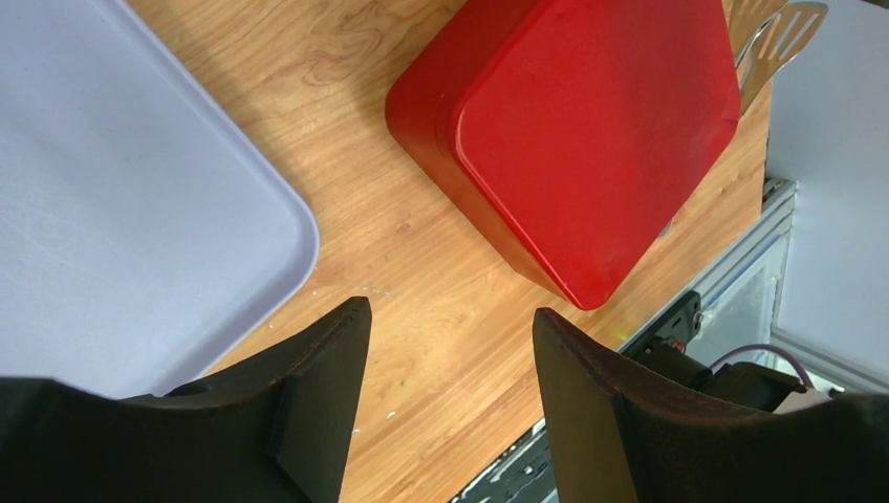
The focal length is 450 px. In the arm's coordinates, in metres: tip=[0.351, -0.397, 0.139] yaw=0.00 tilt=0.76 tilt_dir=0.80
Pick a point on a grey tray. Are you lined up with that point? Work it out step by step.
Grey tray: pixel (158, 230)
Spot straight below the gripper: (328, 221)
Gap right in the image ≈ -0.078 m
Gap up in the image ≈ 0.008 m
Image right, in the arm's axes = (cos(yaw), sin(yaw)) = (cos(0.00), sin(0.00)) = (1.000, 0.000)
Image up, in the arm's axes = (-sin(yaw), cos(yaw)) = (0.000, 1.000)
Move = gap right * image right + gap up * image up = -0.078 * (1.000, 0.000) + 0.008 * (0.000, 1.000) = (-0.078, 0.008) m
New position = tip + move = (0.351, -0.397) + (-0.078, 0.008) = (0.273, -0.389) m
Length of the move = sqrt((-0.078)^2 + 0.008^2) = 0.078 m
Lined up (within 0.02 m)? 0.078 >= 0.02, so no
